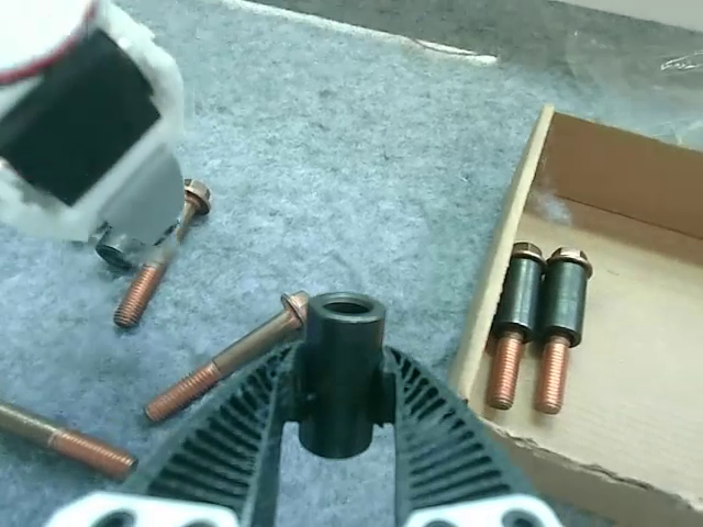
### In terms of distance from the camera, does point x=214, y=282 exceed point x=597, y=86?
no

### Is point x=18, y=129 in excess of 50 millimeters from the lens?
yes

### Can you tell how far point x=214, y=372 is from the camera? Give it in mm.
That's 191 millimeters.

